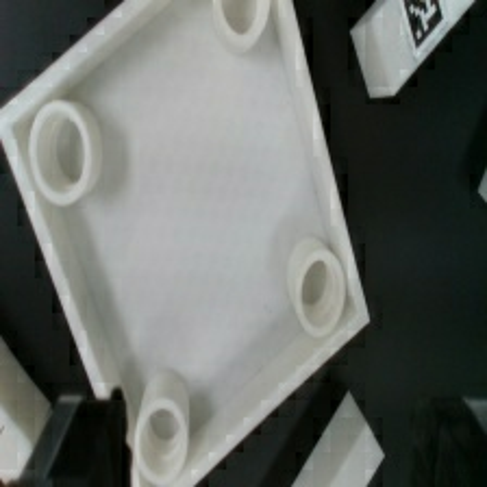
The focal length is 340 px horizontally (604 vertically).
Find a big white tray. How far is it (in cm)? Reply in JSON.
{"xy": [196, 218], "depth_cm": 23.0}
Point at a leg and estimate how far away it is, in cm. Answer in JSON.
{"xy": [414, 40], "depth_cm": 21.4}
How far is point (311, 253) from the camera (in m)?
0.219
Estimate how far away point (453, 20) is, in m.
0.217
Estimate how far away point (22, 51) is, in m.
0.208
